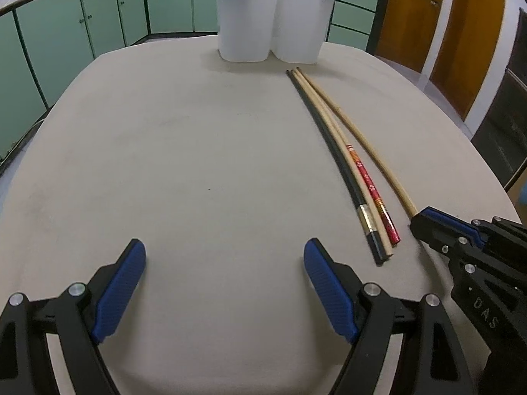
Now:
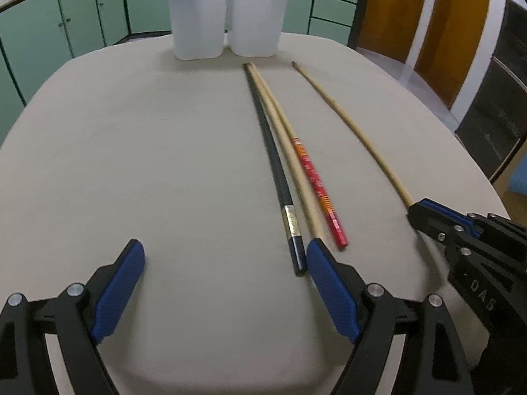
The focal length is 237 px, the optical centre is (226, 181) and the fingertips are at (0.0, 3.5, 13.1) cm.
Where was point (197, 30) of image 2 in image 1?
[246, 33]
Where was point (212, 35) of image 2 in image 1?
[260, 40]
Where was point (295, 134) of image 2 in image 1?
[348, 140]
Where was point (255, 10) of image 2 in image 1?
[301, 18]
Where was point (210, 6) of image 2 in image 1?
[261, 10]
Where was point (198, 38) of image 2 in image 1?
[247, 41]
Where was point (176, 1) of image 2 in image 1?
[226, 3]
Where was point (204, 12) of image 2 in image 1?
[254, 16]
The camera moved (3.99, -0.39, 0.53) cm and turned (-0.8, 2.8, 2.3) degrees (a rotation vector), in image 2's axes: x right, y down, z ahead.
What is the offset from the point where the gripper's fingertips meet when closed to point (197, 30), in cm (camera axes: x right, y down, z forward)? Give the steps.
Match in image 1: (246, 33)
Lens distortion: too large to triangulate
Depth by eye ≈ 24.0 cm
Right of the camera ≈ -3.4 cm
Down from the camera ≈ -18.2 cm
Offset = (right, down, depth) - fingertips = (-3.4, -18.2, 24.0) - (0.0, 3.5, 13.1) = (-3.4, -21.7, 10.9) cm
Is that point where the fingertips would close? no
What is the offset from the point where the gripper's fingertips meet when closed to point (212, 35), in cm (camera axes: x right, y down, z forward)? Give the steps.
Match in image 1: (260, 40)
Lens distortion: too large to triangulate
Depth by eye ≈ 25.2 cm
Right of the camera ≈ -1.7 cm
Down from the camera ≈ -18.1 cm
Offset = (right, down, depth) - fingertips = (-1.7, -18.1, 25.2) - (0.0, 3.5, 13.1) = (-1.7, -21.6, 12.1) cm
Is that point where the fingertips would close? no
